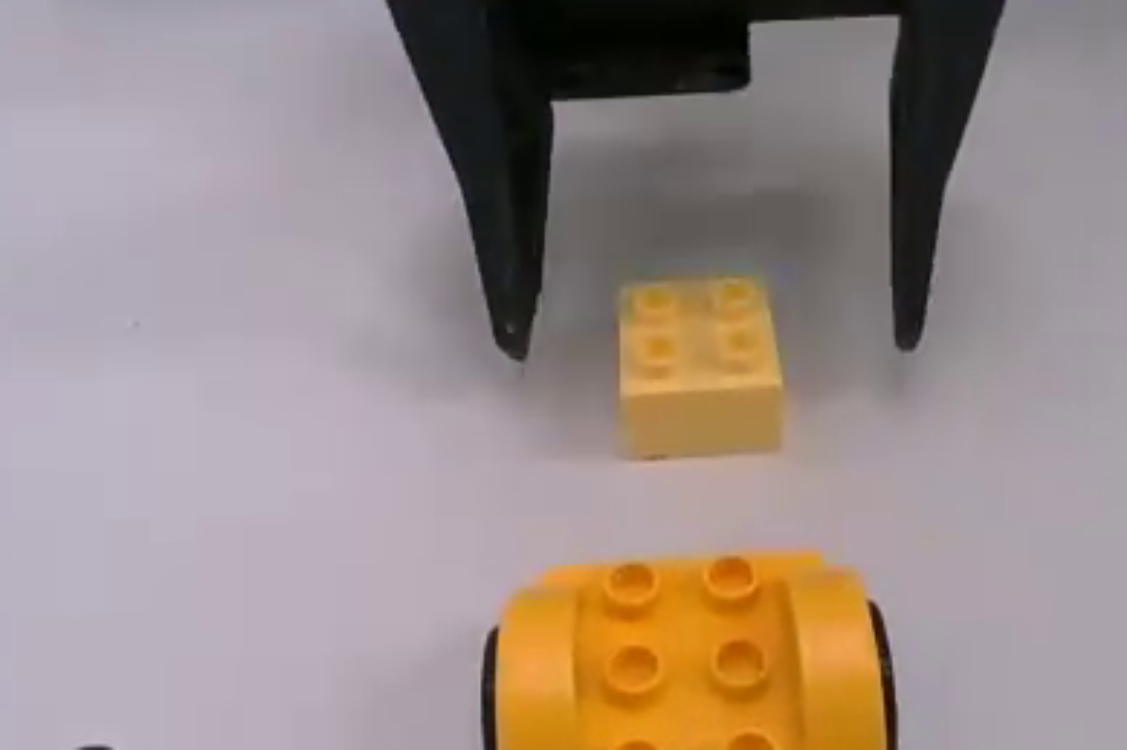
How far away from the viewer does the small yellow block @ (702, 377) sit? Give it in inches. Somewhere near 8.8 inches.
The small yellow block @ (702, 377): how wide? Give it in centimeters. I'd say 3.2 centimeters.
